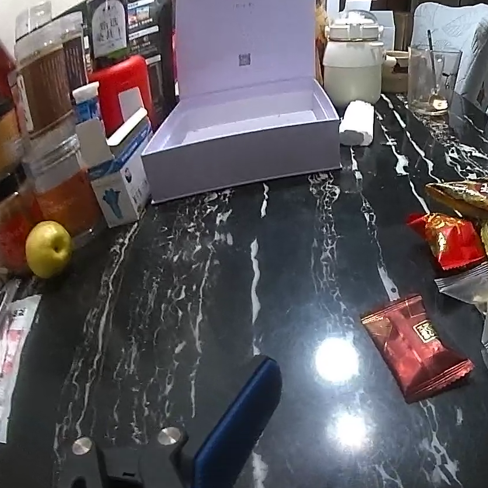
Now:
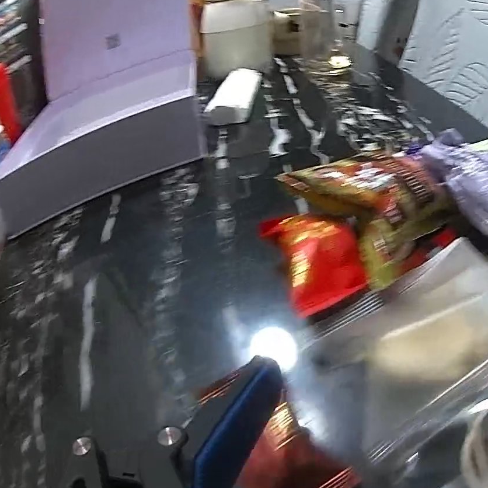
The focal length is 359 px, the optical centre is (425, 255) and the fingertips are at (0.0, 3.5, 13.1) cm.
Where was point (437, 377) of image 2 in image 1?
out of view
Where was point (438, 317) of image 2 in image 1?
out of view
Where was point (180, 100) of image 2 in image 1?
[330, 121]
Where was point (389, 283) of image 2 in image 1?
out of view
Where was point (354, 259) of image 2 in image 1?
[475, 241]
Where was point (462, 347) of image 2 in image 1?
out of view
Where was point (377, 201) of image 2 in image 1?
out of view
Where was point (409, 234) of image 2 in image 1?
out of view
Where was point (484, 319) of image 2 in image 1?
out of view
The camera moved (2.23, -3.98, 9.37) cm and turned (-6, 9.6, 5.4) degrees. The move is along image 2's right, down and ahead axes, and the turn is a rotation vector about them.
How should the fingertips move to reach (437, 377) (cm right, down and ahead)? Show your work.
In image 1: out of view, so can't triangulate
Estimated depth: about 14.2 cm
Right of the camera: about 0.5 cm
Down from the camera: about 5.0 cm
From the fingertips = (right, down, depth) - fingertips = (0.5, 5.0, 14.2) - (0.0, 3.5, 13.1) = (0.5, 1.5, 1.1) cm
If I closed now, would that point be between the fingertips? maybe
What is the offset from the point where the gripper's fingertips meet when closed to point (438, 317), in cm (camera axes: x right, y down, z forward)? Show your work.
In image 1: out of view, so can't triangulate
Estimated depth: about 16.0 cm
Right of the camera = (x - centre x) * depth / focal length = (438 - 425) * 16.0 / 359 = 0.6 cm
Down from the camera = (y - centre y) * depth / focal length = (317 - 255) * 16.0 / 359 = 2.8 cm
From the fingertips = (right, down, depth) - fingertips = (0.6, 2.8, 16.0) - (0.0, 3.5, 13.1) = (0.6, -0.7, 2.9) cm
If I closed now, would that point be between the fingertips? no
